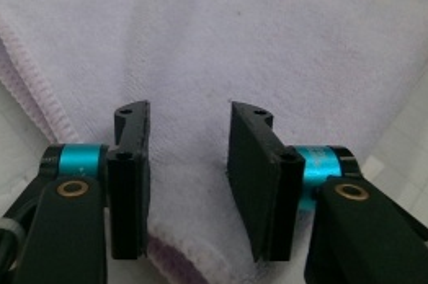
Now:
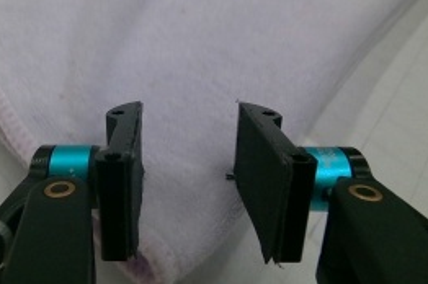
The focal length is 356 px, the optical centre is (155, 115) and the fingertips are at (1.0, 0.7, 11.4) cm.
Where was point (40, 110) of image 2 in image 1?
[92, 115]
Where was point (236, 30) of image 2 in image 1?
[296, 35]
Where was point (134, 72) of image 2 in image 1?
[191, 80]
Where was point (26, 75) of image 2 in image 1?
[81, 77]
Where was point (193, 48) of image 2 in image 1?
[252, 55]
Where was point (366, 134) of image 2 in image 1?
out of view
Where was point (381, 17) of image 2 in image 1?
out of view
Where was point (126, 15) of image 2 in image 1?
[180, 16]
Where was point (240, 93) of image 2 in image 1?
[304, 109]
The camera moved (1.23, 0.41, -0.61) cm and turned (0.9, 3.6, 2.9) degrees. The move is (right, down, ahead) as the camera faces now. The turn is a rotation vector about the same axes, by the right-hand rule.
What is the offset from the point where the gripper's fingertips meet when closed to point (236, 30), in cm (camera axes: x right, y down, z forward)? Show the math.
Match in image 1: (296, 35)
Lens distortion: small
With the camera's turn undone = (296, 35) rotated by (-0.9, -3.6, -2.9) degrees = (266, 36)
Disparity in x = 266 - 236 = 30 px
Pixels from centre = 266 - 155 = 111 px
Depth = (focal length · move right - pixels from centre · move ahead) / disparity = (356 · 1.23 - 111 · (-0.61)) / 30 = (437.88 - (-67.71)) / 30 = 505.59 / 30 = 16.9 cm
Right of the camera = (x - centre x) · depth / focal length = (236 - 155) · 16.9 / 356 = 3.8 cm
Down from the camera = (y - centre y) · depth / focal length = (30 - 115) · 16.9 / 356 = -4.0 cm
Offset = (right, down, depth) - fingertips = (3.8, -4.0, 16.9) - (1.0, 0.7, 11.4) = (2.8, -4.7, 5.5) cm
If I closed now, would that point be between the fingertips? no
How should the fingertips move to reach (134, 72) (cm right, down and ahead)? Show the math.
Match in image 1: (191, 80)
Lens distortion: small
With the camera's turn undone = (191, 80) rotated by (-0.9, -3.6, -2.9) degrees = (167, 85)
Disparity in x = 167 - 134 = 33 px
Pixels from centre = 167 - 155 = 12 px
Depth = (focal length · move right - pixels from centre · move ahead) / disparity = (356 · 1.23 - 12 · (-0.61)) / 33 = (437.88 - (-7.32)) / 33 = 445.2 / 33 = 13.5 cm
Right of the camera = (x - centre x) · depth / focal length = (134 - 155) · 13.5 / 356 = -0.8 cm
Down from the camera = (y - centre y) · depth / focal length = (72 - 115) · 13.5 / 356 = -1.6 cm
Offset = (right, down, depth) - fingertips = (-0.8, -1.6, 13.5) - (1.0, 0.7, 11.4) = (-1.8, -2.3, 2.1) cm
If I closed now, would that point be between the fingertips? no
